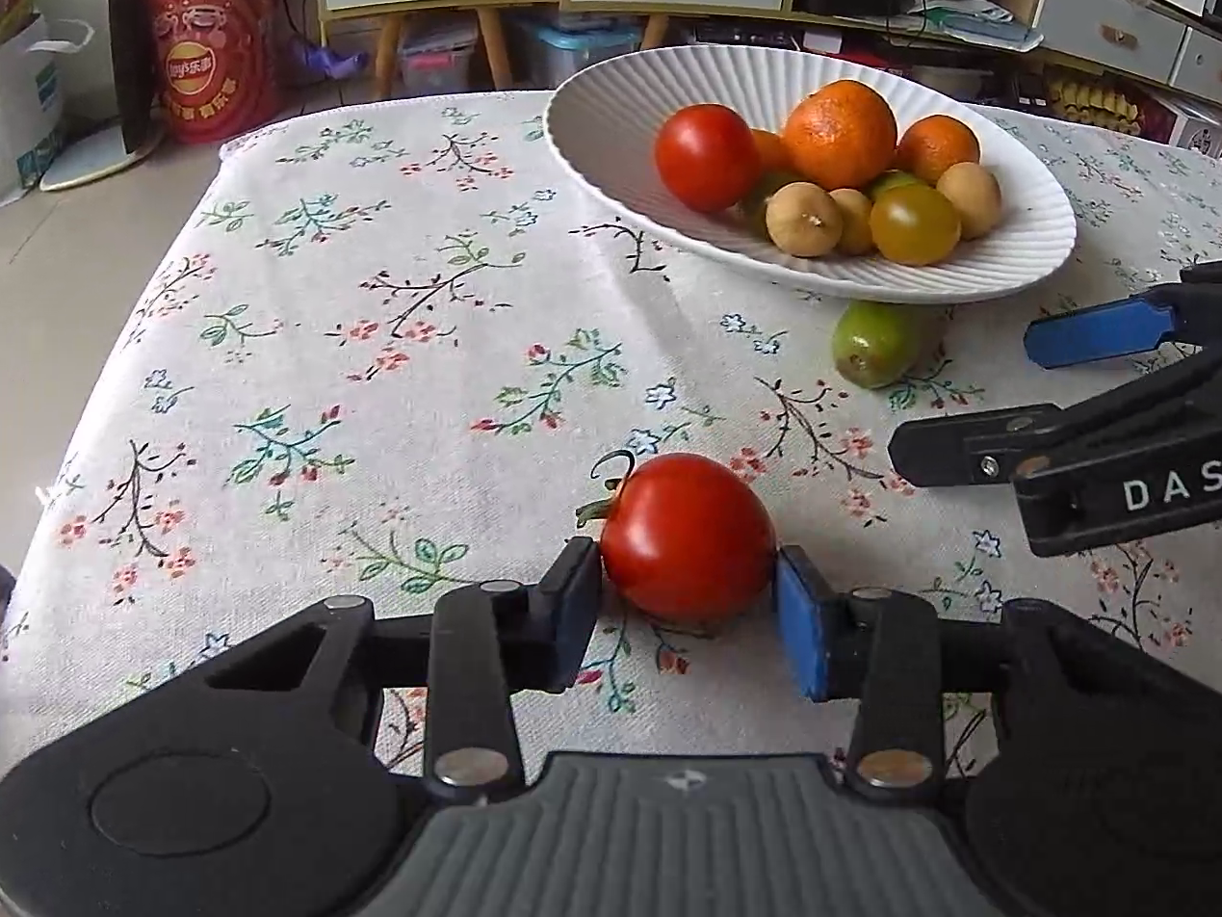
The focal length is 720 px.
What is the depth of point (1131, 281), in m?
0.296
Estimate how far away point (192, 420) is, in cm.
17.9
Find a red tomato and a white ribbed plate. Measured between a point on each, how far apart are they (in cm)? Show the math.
Red tomato: at (704, 149), depth ≈ 22.7 cm
White ribbed plate: at (608, 114), depth ≈ 27.2 cm
Difference in the image plane ≈ 4.9 cm
Depth difference = 27.2 - 22.7 = 4.5 cm
Total distance = sqrt(difference in the image plane^2 + depth difference^2) = sqrt(4.9^2 + 4.5^2) = 6.7 cm
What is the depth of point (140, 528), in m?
0.150
